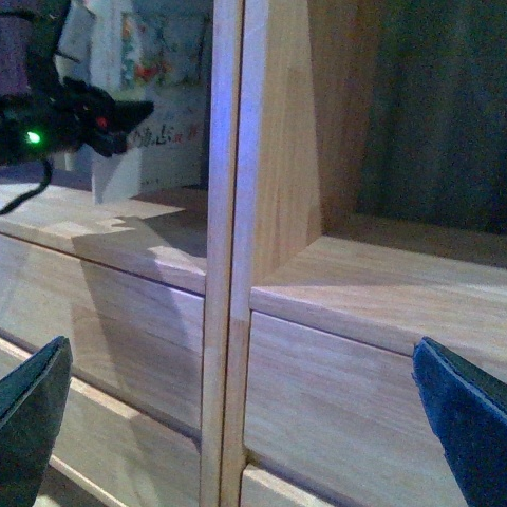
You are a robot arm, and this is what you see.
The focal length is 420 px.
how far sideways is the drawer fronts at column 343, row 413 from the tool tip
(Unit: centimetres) 9.9 centimeters right
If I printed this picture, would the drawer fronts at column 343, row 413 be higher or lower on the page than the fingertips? lower
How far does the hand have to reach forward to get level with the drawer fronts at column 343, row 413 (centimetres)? 14.5 centimeters
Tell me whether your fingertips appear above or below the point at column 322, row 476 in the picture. above
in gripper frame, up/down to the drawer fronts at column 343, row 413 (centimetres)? 19.7 centimeters down
